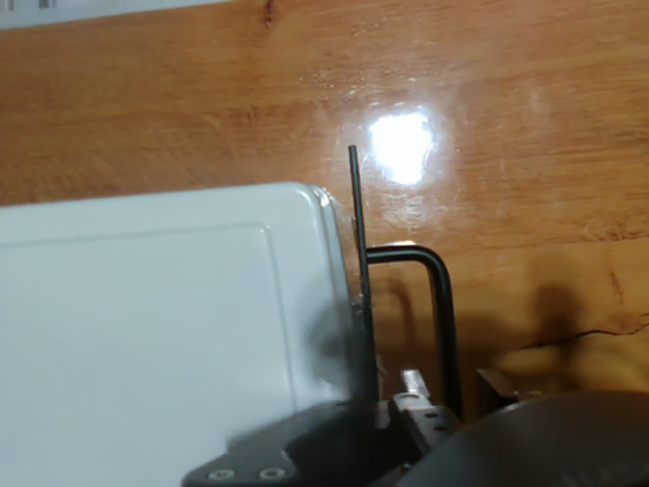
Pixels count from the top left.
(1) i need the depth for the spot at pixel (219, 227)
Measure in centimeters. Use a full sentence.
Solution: The distance between the lens and the spot at pixel (219, 227) is 16.8 cm.
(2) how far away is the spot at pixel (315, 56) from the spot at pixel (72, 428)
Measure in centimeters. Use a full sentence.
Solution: The estimated distance from the spot at pixel (315, 56) to the spot at pixel (72, 428) is 26.1 cm.
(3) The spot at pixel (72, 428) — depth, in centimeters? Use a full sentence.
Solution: The spot at pixel (72, 428) appears at a camera distance of 17.1 cm.
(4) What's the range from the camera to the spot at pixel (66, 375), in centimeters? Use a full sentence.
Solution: From where the picture was taken, the spot at pixel (66, 375) is about 17.1 cm away.
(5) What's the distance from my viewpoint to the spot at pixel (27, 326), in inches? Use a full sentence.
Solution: In this image, the depth of the spot at pixel (27, 326) is roughly 6.8 in.
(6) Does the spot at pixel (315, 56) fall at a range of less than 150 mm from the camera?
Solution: nope
